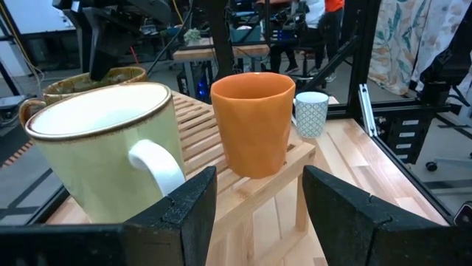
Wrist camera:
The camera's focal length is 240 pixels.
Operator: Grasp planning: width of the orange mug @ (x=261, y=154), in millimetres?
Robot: Maybe 77 millimetres.
